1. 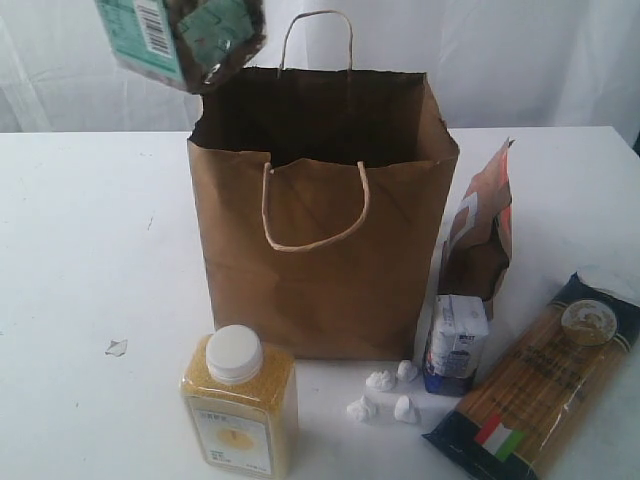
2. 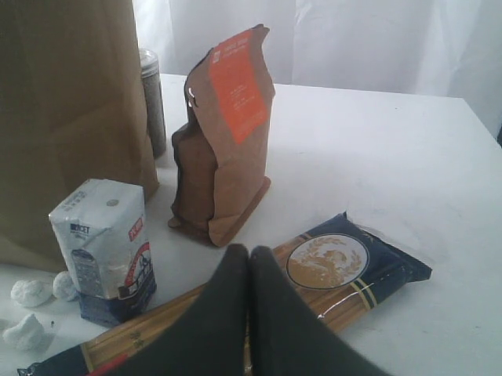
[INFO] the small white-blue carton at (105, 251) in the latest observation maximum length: 0.105m
